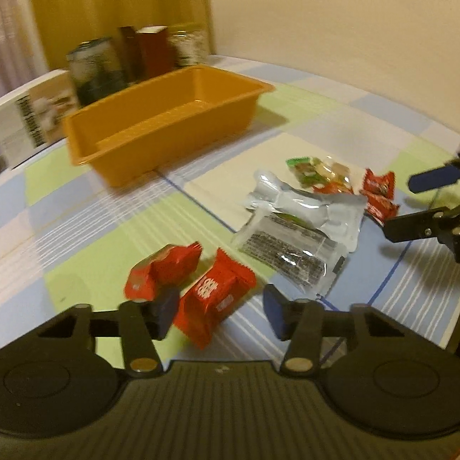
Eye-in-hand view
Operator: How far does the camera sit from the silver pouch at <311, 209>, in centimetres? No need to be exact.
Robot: 22 cm
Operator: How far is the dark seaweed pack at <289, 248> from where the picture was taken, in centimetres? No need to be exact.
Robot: 20 cm
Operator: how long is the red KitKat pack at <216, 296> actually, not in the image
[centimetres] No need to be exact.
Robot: 6 cm
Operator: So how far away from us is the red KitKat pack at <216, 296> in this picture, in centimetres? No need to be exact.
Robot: 17 cm
